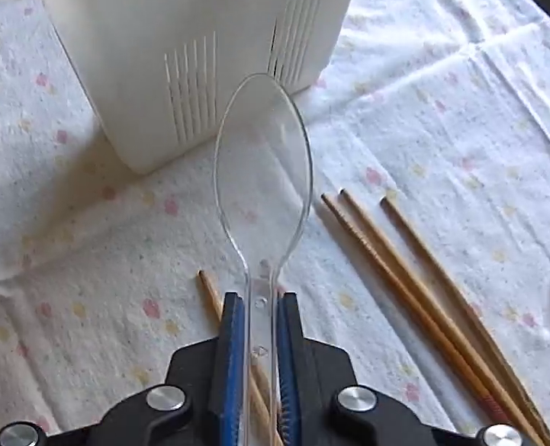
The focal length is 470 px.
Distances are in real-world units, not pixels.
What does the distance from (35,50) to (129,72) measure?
0.543 feet

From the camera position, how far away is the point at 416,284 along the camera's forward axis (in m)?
0.248

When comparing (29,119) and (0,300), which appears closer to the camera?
(0,300)

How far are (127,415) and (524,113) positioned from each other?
32.3 cm

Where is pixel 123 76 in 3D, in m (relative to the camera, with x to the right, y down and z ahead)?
(-0.058, -0.055, 0.167)

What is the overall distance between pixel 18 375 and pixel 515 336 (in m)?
0.281

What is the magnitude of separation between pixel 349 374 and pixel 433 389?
17.4 cm

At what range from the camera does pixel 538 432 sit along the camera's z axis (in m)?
0.230

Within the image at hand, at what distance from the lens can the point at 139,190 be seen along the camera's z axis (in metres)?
0.253

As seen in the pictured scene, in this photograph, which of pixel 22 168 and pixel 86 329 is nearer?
pixel 86 329

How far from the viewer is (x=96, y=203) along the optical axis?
248mm

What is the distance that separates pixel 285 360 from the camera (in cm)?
9.4

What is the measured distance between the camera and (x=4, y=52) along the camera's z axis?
10.79 inches

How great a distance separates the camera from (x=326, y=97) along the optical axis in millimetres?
282

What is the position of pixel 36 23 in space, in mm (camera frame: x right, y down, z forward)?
(-170, -142, 284)

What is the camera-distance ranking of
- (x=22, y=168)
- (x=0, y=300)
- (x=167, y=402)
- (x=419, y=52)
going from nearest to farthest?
1. (x=167, y=402)
2. (x=0, y=300)
3. (x=22, y=168)
4. (x=419, y=52)

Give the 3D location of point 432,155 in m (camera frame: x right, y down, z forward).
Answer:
(0.098, -0.041, 0.279)

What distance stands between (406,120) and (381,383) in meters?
0.159

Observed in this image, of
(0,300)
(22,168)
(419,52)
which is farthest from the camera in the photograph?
(419,52)

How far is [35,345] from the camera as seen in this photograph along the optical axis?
222mm

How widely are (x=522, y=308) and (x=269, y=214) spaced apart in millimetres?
164

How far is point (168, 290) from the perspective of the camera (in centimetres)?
23.9

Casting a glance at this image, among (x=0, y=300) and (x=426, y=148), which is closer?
(x=0, y=300)
